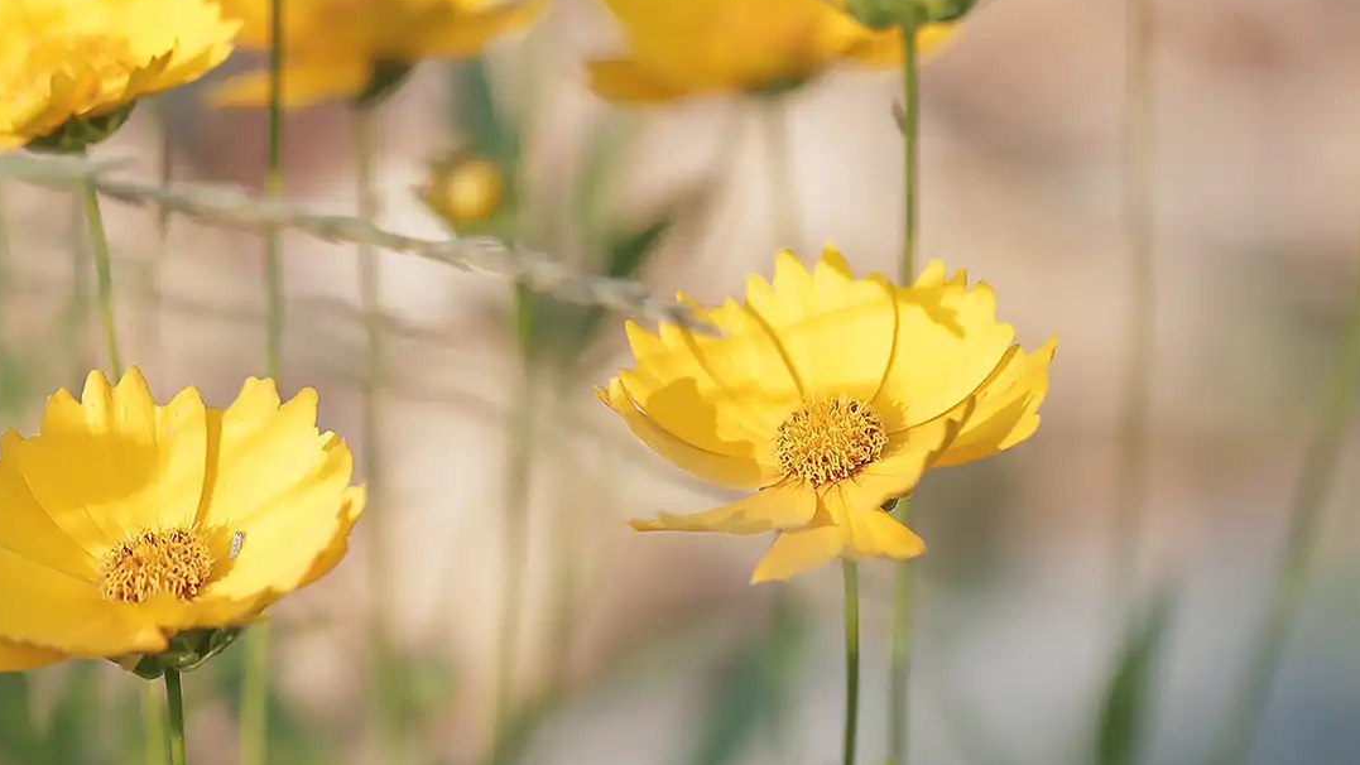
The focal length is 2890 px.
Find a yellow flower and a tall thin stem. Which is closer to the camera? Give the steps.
Yellow flower: pixel (826, 403), depth ≈ 33.2 cm
Tall thin stem: pixel (1355, 335), depth ≈ 46.3 cm
Depths: 33.2 < 46.3
Closer to the camera: yellow flower
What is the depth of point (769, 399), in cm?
33.2
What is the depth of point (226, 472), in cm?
32.2
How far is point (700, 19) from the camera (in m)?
0.441
